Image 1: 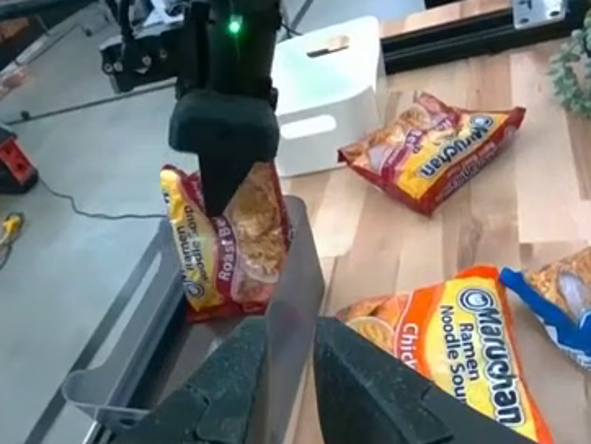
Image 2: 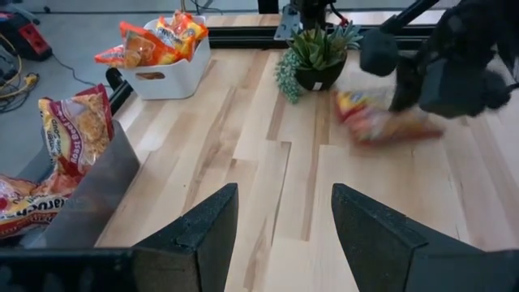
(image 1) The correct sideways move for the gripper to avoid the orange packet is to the left.
